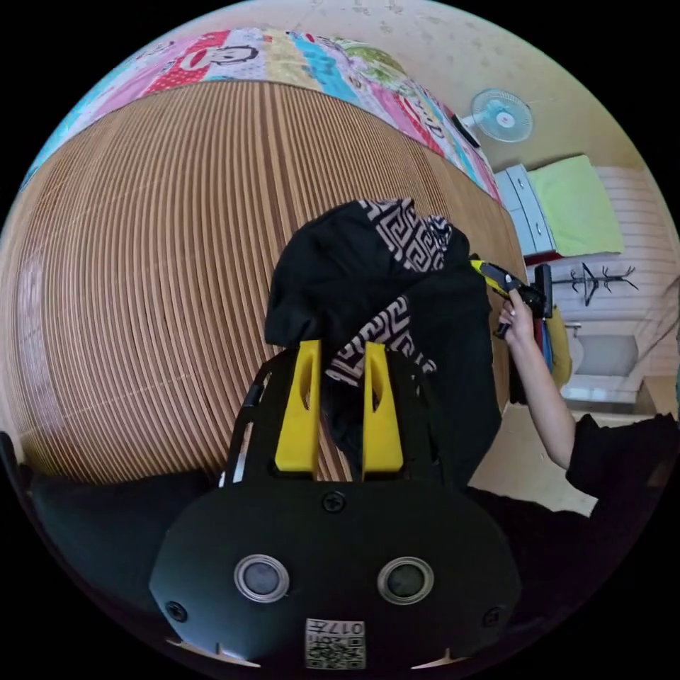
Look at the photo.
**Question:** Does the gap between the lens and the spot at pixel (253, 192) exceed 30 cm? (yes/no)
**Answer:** no

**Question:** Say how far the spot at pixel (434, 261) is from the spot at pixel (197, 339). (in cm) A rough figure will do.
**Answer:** ~31 cm

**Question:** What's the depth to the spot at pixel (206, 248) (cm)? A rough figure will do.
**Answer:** Estimated at 13 cm.

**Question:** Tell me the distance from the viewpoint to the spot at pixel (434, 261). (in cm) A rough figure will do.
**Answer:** The depth is 27 cm.

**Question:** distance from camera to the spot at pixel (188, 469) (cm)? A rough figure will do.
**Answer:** It's 12 cm away.

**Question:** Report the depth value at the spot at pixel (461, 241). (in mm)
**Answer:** It's about 321 mm away.

